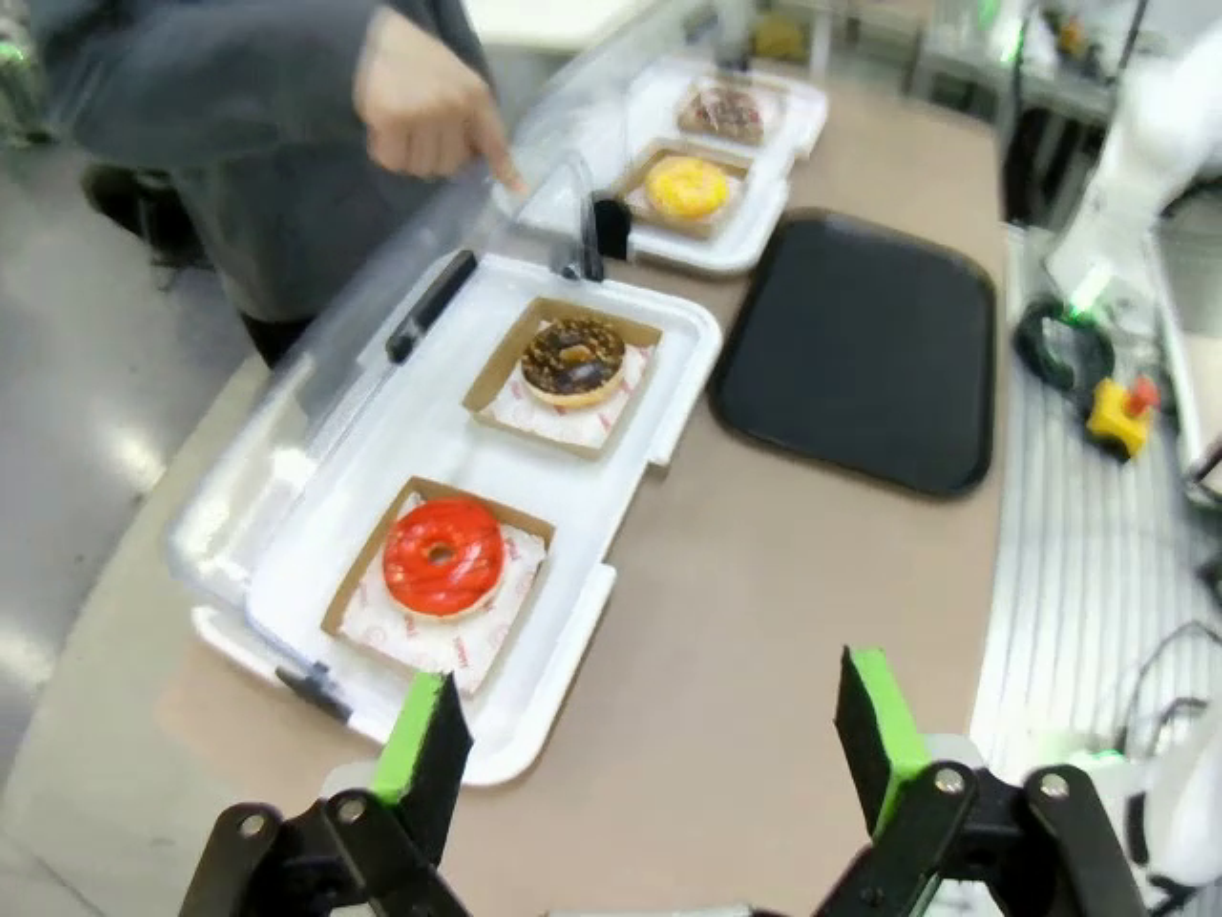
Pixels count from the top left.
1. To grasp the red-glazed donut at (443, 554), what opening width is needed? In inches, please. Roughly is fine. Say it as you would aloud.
three inches
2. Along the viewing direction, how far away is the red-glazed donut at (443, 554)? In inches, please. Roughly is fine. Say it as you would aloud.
twenty inches
